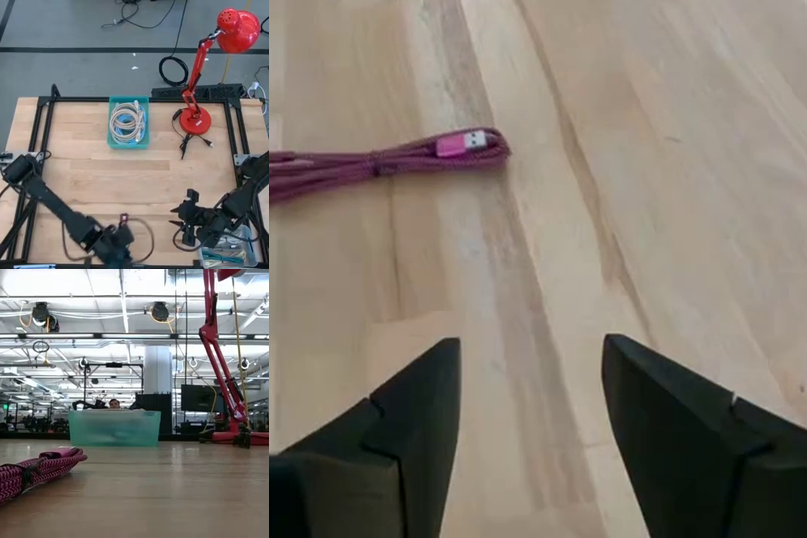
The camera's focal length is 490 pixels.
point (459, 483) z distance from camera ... 8.2 inches
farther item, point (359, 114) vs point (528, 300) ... point (359, 114)
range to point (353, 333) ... 9.5 inches
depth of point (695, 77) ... 13.0 inches
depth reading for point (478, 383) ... 9.0 inches
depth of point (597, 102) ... 12.6 inches
